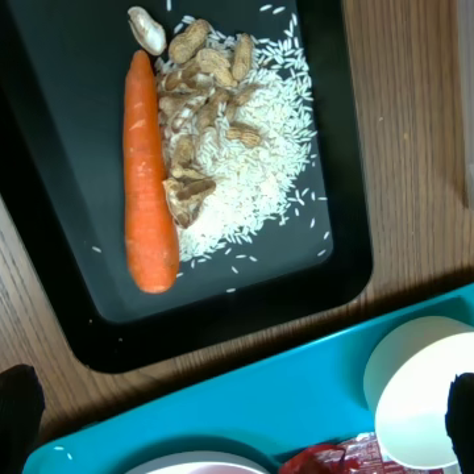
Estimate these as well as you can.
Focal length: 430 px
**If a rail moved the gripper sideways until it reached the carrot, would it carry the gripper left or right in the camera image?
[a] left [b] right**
a

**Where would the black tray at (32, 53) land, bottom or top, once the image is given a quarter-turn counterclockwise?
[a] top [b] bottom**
b

